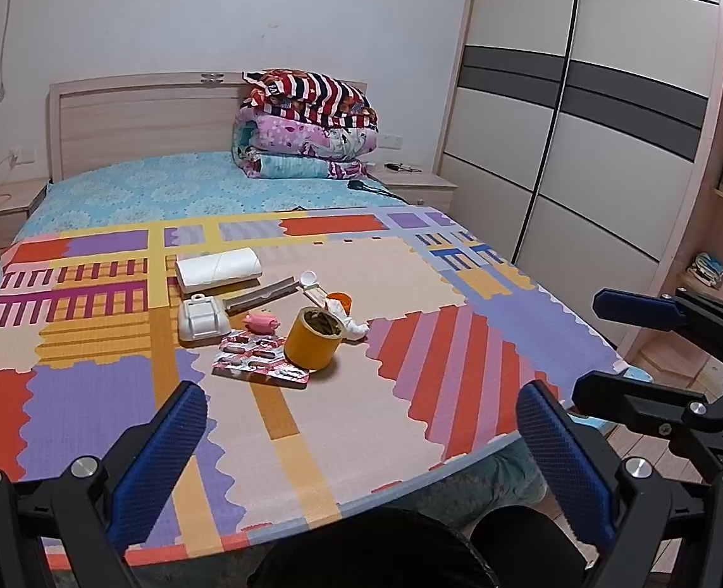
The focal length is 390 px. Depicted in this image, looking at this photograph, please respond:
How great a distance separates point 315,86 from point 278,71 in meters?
0.208

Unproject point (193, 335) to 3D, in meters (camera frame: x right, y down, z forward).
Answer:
(-0.164, 0.041, 0.354)

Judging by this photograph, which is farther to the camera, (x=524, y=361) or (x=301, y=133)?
(x=301, y=133)

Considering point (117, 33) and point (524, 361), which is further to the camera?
point (117, 33)

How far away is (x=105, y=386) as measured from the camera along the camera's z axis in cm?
29.0

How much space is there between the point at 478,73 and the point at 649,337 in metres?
1.854

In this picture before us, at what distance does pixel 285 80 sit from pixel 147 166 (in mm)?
805

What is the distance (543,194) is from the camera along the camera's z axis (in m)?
1.899

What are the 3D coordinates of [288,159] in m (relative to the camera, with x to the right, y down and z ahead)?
(-0.336, -0.610, 1.678)

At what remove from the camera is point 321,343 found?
0.342 metres

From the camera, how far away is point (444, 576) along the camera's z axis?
0.355m

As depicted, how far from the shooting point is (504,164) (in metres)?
2.091

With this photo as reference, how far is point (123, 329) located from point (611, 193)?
6.343 feet

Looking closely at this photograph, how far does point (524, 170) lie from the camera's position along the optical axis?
6.485 ft

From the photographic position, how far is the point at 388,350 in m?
0.408

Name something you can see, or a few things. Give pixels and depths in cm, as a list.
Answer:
- black-lined bin (370,587): 40.0 cm
- patterned mat (99,416): 26.3 cm

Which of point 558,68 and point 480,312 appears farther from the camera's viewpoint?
point 558,68

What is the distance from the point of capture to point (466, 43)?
2115mm
